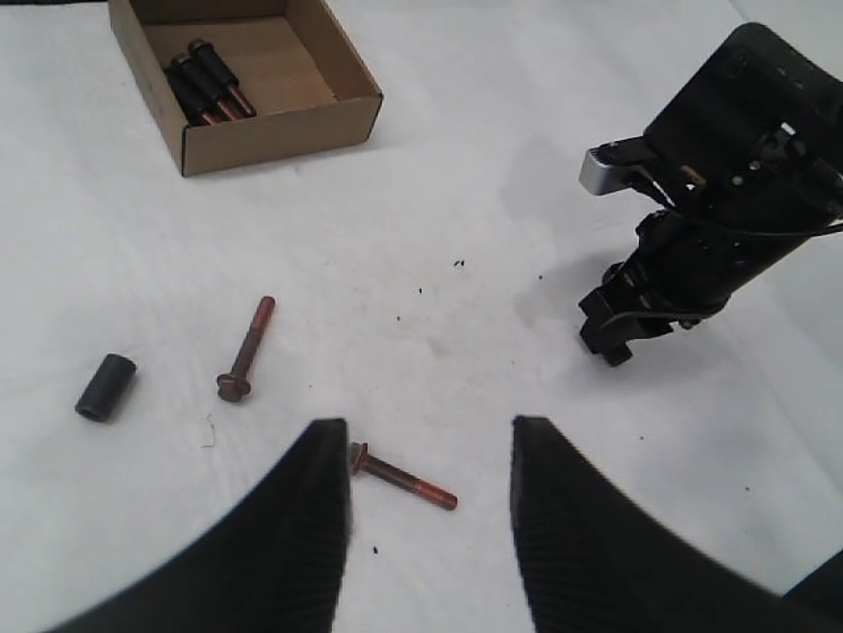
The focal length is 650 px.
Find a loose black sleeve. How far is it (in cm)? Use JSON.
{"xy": [107, 388], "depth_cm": 35.3}
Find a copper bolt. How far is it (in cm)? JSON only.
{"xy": [402, 478], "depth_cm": 39.1}
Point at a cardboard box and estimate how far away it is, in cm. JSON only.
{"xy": [283, 133], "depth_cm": 47.0}
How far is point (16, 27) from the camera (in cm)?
47.4
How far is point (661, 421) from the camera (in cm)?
48.7
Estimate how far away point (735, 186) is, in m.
0.351
